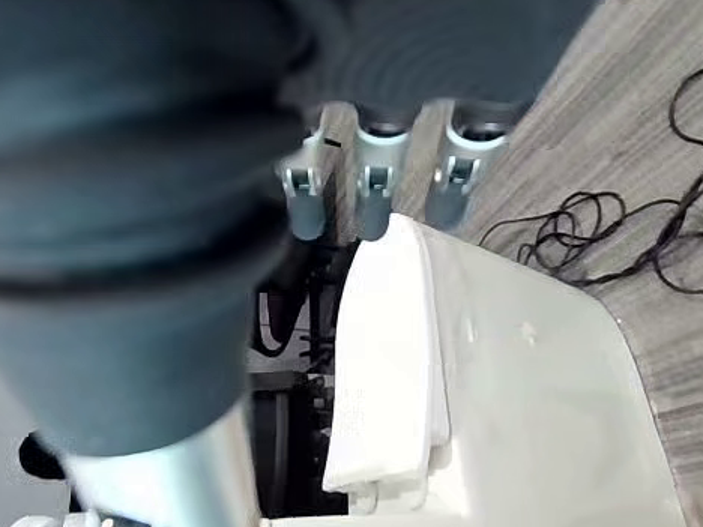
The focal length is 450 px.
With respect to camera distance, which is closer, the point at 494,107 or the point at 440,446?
the point at 494,107

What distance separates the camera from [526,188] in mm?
986

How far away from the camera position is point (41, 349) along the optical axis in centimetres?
4.5

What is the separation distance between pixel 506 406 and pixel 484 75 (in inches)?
20.82

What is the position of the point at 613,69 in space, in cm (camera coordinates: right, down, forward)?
(46.2, -34.1, 81.9)

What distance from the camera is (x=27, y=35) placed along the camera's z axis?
0.037 meters

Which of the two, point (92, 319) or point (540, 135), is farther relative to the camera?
point (540, 135)

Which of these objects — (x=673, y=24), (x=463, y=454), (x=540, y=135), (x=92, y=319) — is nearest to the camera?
(x=92, y=319)

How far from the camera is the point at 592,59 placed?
87.1 cm

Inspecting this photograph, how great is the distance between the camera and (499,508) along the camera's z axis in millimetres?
469

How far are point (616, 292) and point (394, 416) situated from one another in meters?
0.449

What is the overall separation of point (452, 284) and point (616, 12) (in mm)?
635

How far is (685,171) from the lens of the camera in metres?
0.663

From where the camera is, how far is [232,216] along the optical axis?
0.175 feet

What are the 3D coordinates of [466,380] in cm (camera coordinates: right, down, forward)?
(13.4, 13.7, 52.4)

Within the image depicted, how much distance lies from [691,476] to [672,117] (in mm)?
513

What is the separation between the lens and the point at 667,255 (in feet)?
2.180

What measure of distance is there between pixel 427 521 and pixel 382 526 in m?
0.049

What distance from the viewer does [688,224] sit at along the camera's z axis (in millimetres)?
643

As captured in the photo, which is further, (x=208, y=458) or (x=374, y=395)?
(x=374, y=395)

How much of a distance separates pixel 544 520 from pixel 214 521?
542mm

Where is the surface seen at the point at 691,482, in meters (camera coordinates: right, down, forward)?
(0.438, 0.283, 0.568)

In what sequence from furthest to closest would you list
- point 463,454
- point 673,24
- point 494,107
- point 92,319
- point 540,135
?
point 540,135
point 673,24
point 463,454
point 494,107
point 92,319
